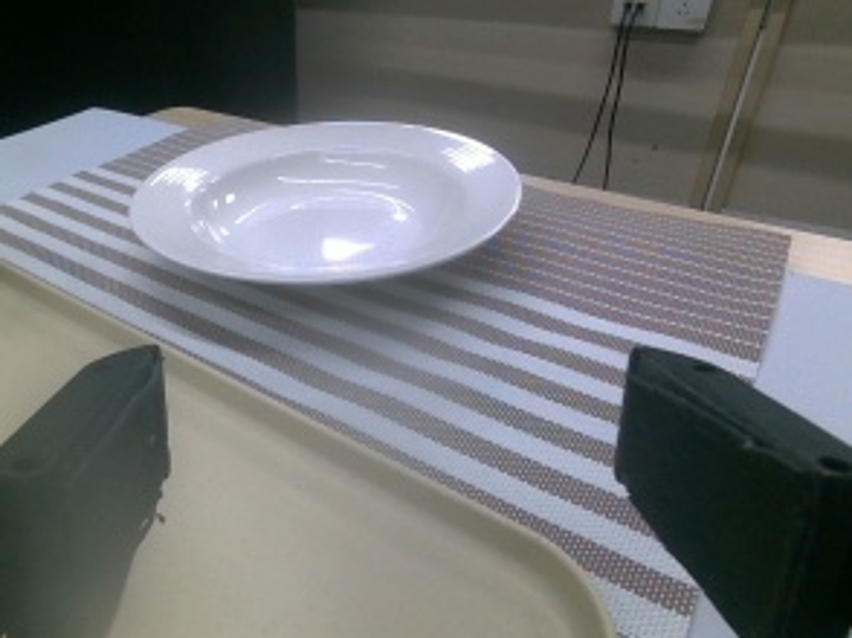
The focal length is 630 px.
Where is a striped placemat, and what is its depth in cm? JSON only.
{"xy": [456, 361], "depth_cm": 27.0}
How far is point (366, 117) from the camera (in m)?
1.62
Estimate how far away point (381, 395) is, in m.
0.26
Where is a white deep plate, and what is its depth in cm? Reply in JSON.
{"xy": [343, 201], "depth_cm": 39.2}
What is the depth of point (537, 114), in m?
1.39
